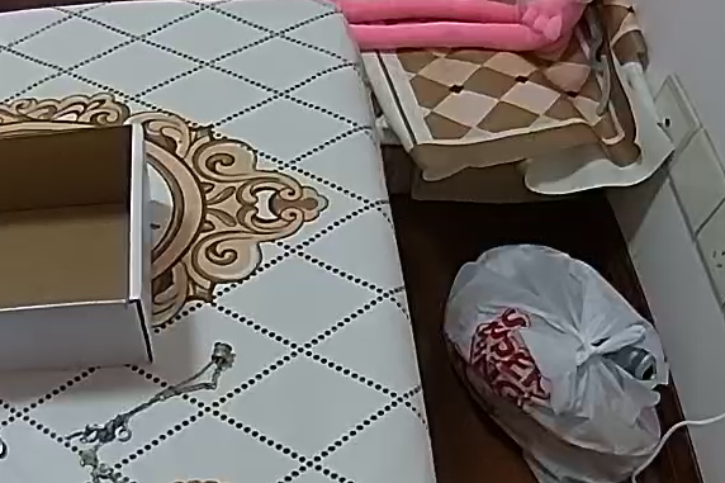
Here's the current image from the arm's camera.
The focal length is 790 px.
What is the maximum extent of the white plastic bag at <538, 330>?
[A] 114.8cm
[B] 221.9cm
[C] 30.8cm
[D] 59.4cm
C
Find the depth of the cardboard box at <1, 250>.
[A] 24.9cm
[B] 45.9cm
[C] 13.5cm
[D] 84.7cm
B
